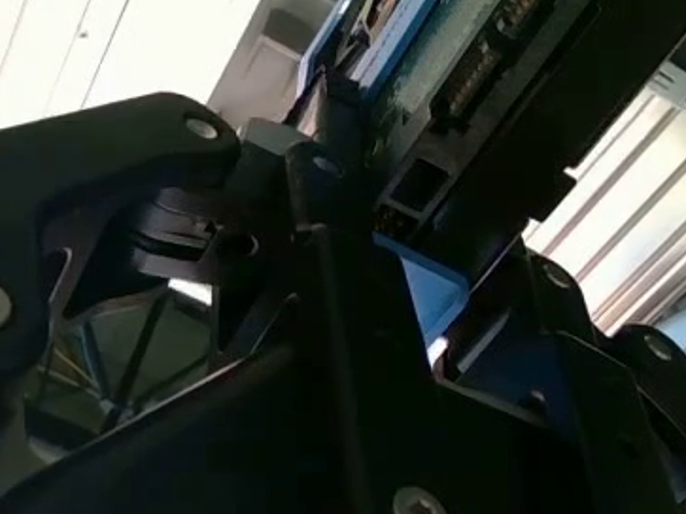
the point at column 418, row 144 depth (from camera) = 5 in
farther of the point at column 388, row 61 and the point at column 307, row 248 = the point at column 388, row 61
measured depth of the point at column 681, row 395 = 5 in
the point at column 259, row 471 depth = 3 in
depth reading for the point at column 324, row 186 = 5 in
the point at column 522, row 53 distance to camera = 5 in
